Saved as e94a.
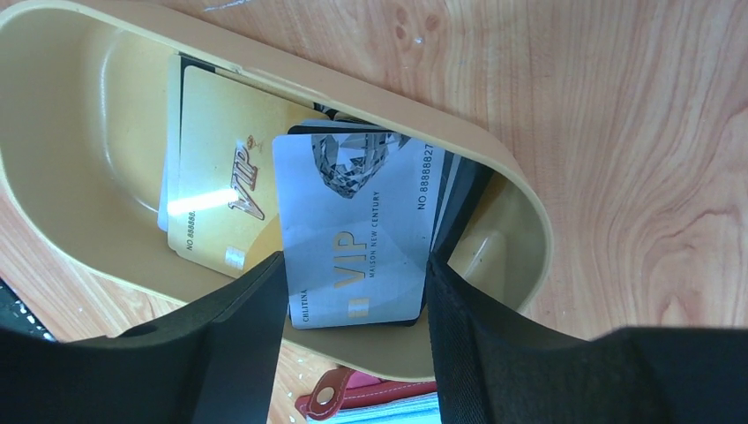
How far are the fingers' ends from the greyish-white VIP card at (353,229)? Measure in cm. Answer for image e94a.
around 2.4 cm
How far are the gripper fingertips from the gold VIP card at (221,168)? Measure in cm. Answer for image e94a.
around 6.2 cm
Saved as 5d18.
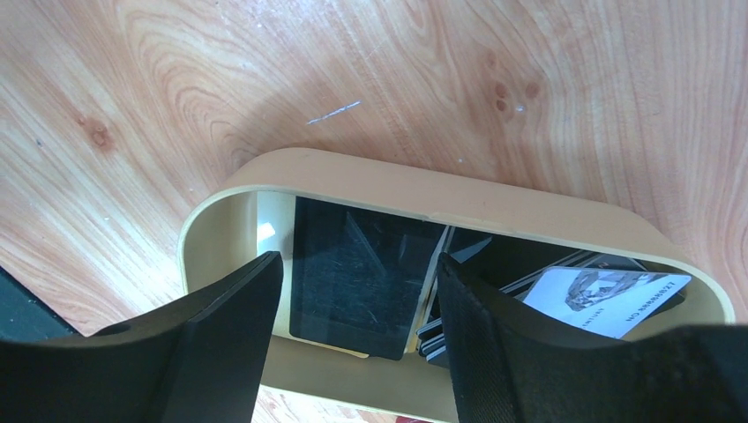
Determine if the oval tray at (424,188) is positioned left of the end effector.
no
